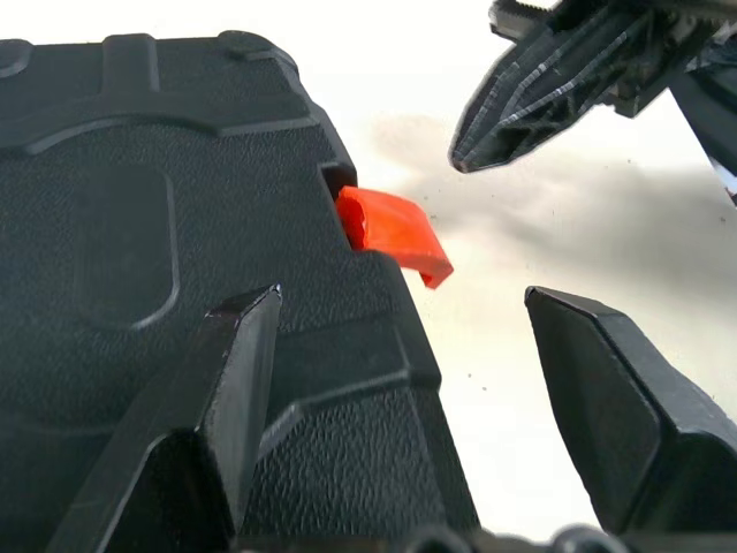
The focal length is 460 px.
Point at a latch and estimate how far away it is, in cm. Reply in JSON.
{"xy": [397, 234], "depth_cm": 13.1}
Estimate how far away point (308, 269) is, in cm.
11.8
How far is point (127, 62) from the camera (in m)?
0.16
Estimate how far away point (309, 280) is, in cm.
11.6
